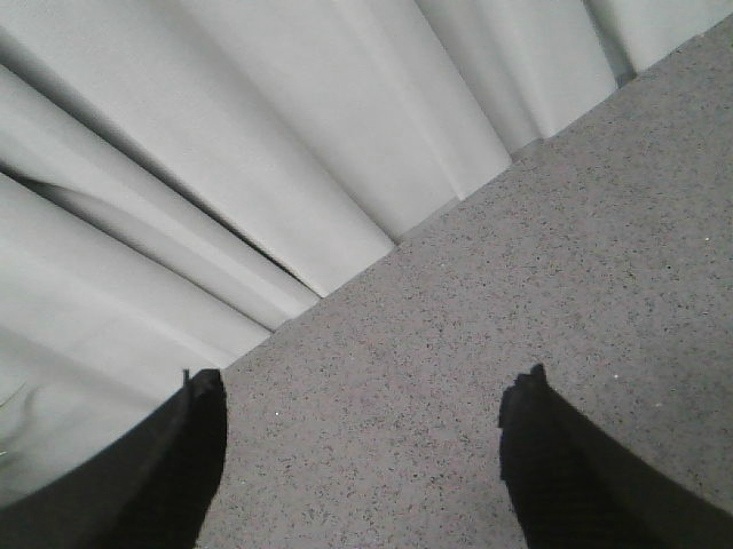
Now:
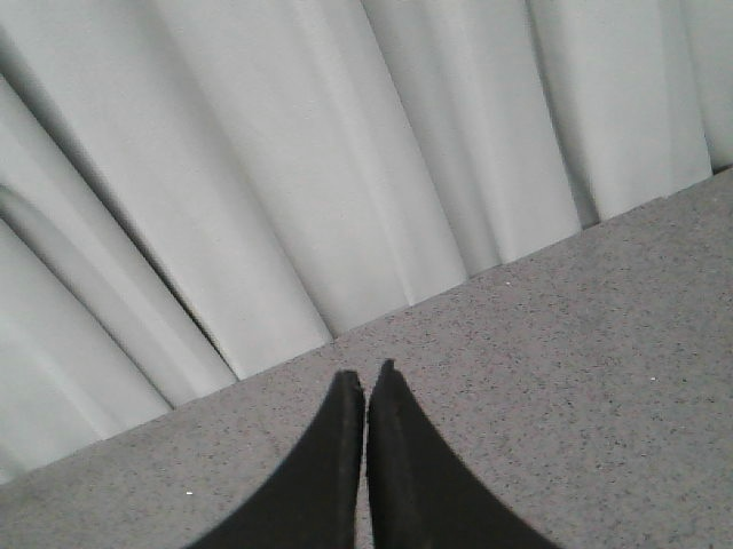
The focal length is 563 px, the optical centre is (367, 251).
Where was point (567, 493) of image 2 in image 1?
[639, 356]
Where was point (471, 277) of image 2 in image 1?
[514, 160]
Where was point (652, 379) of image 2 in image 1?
[705, 238]
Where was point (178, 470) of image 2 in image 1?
[296, 385]
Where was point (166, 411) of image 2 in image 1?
[268, 335]
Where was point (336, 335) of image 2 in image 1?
[398, 242]
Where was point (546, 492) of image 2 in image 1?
[621, 357]
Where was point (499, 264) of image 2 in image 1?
[540, 140]
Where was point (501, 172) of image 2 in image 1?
[533, 57]
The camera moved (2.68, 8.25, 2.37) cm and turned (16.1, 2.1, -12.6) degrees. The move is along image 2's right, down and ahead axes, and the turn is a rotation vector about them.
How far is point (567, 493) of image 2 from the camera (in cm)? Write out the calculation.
Same point in image 1: (639, 356)
Lens distortion: small
With the camera's turn undone = (639, 356) rotated by (-16.1, -2.1, 12.6) degrees = (593, 592)
Parallax in y = 592 - 493 = 99 px
Pixels from centre = 592 - 251 = 341 px
Depth = (focal length * move down - pixels from centre * move ahead) / parallax = (563 * 8.25 - 341 * 2.37) / 99 = (4644.75 - 808.17) / 99 = 3836.58 / 99 = 38.8 cm
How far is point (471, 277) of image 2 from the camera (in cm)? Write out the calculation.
Same point in image 1: (514, 160)
Lens distortion: small
With the camera's turn undone = (514, 160) rotated by (-16.1, -2.1, 12.6) degrees = (491, 350)
Parallax in y = 350 - 277 = 73 px
Pixels from centre = 350 - 251 = 99 px
Depth = (focal length * move down - pixels from centre * move ahead) / parallax = (563 * 8.25 - 99 * 2.37) / 73 = (4644.75 - 234.63) / 73 = 4410.12 / 73 = 60.4 cm
